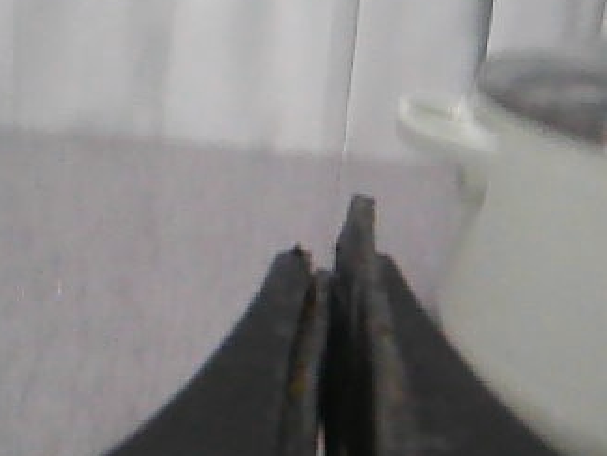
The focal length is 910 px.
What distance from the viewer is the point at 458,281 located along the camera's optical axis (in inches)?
16.03

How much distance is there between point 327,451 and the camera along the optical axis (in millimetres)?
115

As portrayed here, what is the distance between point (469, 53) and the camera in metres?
0.780

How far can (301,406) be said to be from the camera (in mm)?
95

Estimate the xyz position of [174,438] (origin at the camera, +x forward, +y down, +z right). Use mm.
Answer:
(78, 17, -10)

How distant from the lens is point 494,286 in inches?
14.94

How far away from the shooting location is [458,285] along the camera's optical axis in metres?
0.407

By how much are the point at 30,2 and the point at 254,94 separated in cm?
19.9

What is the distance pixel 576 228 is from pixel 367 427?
0.263 metres

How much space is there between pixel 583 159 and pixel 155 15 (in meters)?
0.509

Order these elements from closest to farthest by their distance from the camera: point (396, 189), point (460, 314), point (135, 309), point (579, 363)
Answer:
point (579, 363) < point (460, 314) < point (135, 309) < point (396, 189)

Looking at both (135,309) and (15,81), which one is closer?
(135,309)

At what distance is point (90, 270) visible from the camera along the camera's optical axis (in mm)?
521

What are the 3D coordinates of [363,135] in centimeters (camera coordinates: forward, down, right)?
(80.3, -8.1, 5.3)

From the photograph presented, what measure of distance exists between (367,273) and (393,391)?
3.3cm

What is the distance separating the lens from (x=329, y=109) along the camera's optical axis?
0.793 meters

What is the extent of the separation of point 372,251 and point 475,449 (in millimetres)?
54

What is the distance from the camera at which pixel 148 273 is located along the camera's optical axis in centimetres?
52.3

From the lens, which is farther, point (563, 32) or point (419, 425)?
point (563, 32)

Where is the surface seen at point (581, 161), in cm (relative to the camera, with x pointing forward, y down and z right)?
(33.5, -2.4, 10.3)

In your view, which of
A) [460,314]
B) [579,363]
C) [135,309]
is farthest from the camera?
[135,309]

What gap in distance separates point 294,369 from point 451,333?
324 mm
